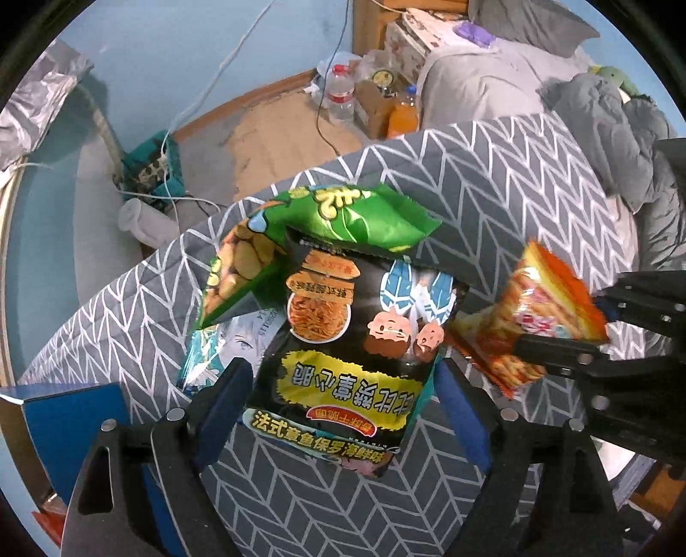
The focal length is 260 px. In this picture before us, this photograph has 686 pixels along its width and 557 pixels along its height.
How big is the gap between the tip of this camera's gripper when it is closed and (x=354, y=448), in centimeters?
6.4

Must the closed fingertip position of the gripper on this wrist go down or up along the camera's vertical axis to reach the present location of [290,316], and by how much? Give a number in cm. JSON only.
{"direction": "up", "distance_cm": 2.3}

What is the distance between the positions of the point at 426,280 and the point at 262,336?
0.09 meters

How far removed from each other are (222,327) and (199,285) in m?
0.04

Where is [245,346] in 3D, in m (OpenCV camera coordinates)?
(-0.055, 0.034, 0.140)

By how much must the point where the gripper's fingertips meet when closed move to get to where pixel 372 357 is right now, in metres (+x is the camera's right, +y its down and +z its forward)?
(0.013, -0.007, -0.029)

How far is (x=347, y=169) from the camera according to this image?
0.18 m

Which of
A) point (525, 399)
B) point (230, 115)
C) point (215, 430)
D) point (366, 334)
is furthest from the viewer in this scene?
point (230, 115)

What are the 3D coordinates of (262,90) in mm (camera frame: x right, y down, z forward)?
(-364, -908, 921)

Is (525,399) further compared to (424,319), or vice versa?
(525,399)

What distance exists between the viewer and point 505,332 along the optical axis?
0.12 m

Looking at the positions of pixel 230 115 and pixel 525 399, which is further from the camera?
pixel 230 115

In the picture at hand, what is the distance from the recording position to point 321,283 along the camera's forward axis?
10.2cm

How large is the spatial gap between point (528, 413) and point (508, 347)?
0.09 m

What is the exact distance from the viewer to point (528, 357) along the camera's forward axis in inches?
4.27

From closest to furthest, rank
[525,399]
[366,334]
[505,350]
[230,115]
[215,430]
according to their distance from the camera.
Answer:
1. [215,430]
2. [366,334]
3. [505,350]
4. [525,399]
5. [230,115]

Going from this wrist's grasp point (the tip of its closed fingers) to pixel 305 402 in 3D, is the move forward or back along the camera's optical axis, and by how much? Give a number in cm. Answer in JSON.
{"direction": "back", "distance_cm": 2.4}

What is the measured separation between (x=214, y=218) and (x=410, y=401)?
0.569 feet

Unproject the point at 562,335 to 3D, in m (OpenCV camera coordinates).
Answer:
(0.113, 0.024, 0.097)

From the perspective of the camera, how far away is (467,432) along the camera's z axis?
7.2 cm

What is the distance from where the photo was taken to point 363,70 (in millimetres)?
700

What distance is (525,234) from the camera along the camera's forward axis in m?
0.17

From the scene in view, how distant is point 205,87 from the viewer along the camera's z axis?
0.75 metres

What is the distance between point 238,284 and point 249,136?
111.3 cm

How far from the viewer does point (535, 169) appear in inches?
6.94

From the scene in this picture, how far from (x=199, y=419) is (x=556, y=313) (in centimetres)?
15.8
